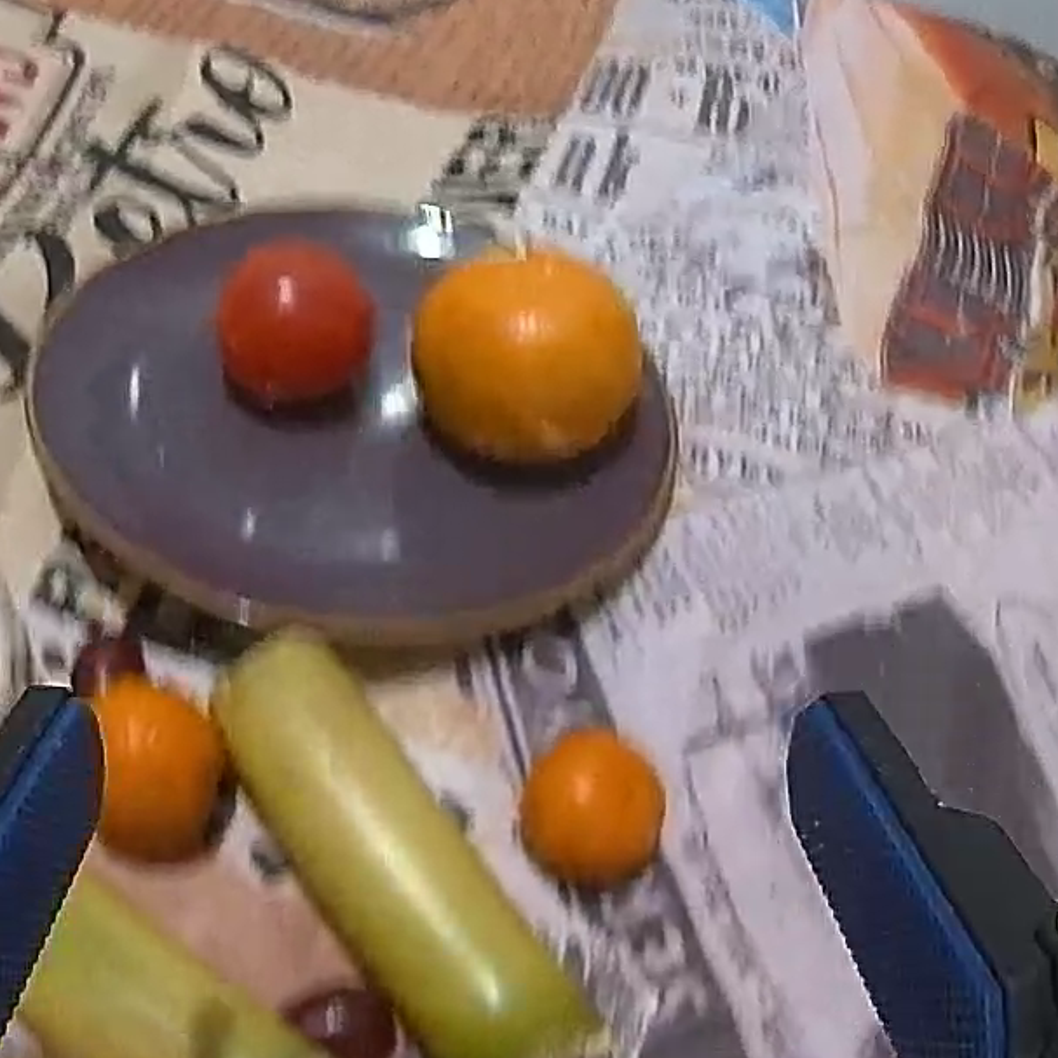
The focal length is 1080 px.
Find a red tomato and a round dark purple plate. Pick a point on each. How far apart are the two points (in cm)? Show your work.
Red tomato: pixel (291, 309), depth ≈ 30.7 cm
Round dark purple plate: pixel (340, 520), depth ≈ 29.9 cm
Difference across the image ≈ 6.2 cm
Depth difference = 30.7 − 29.9 = 0.8 cm
Distance = √(difference across the image² + depth difference²) = √(6.2² + 0.8²) = 6.3 cm
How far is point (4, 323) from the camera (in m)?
0.35
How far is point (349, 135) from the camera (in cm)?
49.0
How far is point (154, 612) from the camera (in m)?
0.28
